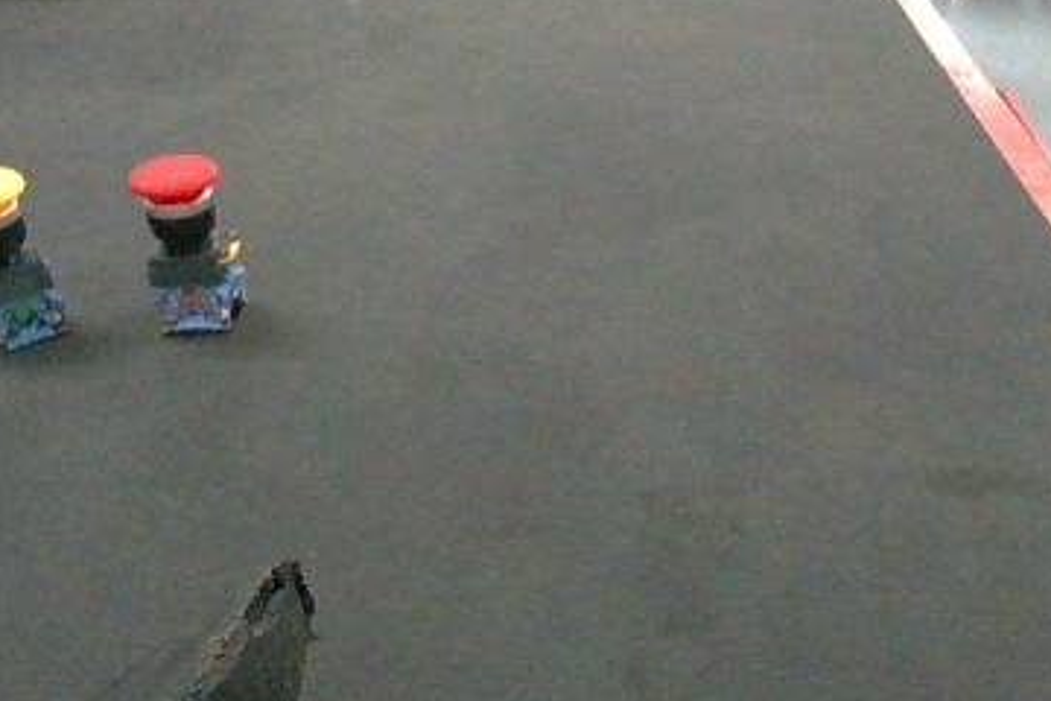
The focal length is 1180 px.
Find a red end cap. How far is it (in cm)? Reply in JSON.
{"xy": [167, 179], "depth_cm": 51.8}
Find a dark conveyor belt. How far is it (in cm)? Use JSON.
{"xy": [778, 571], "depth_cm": 41.9}
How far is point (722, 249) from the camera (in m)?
0.642
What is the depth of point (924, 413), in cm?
50.6
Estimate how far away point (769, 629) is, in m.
0.396
